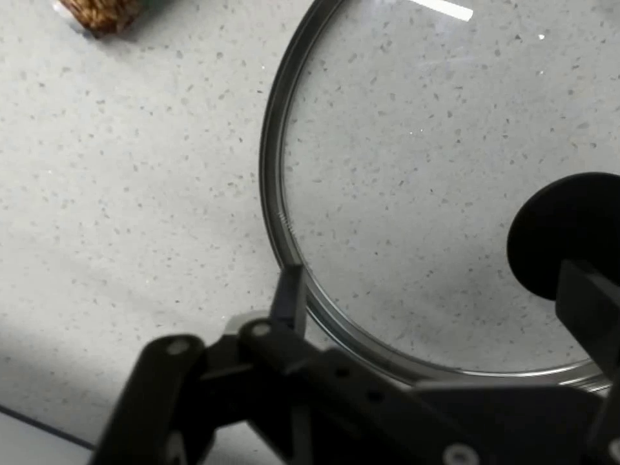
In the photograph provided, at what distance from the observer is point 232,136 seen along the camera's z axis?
0.803 ft

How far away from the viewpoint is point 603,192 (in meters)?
0.17

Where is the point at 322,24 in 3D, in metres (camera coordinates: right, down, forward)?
(0.006, -0.093, 0.210)

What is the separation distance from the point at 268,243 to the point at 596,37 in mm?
192

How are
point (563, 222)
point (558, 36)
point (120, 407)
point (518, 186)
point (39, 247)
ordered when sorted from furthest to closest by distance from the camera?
1. point (39, 247)
2. point (518, 186)
3. point (558, 36)
4. point (563, 222)
5. point (120, 407)

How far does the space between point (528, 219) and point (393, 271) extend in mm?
102

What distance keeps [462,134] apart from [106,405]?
0.970ft

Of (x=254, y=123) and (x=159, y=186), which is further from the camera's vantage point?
(x=159, y=186)

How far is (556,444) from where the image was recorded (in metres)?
0.08

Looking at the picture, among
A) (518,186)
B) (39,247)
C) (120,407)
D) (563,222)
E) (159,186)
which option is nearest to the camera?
(120,407)

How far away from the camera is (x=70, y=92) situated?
243 mm

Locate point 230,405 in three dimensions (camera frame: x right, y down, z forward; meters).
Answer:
(-0.018, 0.039, 0.109)

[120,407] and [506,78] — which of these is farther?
[506,78]

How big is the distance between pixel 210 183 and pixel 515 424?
20.6cm

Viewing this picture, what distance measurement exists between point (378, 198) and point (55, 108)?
0.17 metres

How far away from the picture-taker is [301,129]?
0.782 ft

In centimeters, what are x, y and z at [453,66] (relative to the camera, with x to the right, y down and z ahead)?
(6.7, -7.8, 21.7)

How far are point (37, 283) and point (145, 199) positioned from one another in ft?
0.31

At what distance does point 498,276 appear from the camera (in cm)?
26.4

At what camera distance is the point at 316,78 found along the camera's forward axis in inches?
8.92

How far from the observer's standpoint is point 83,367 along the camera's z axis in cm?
32.6

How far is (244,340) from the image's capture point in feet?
0.36
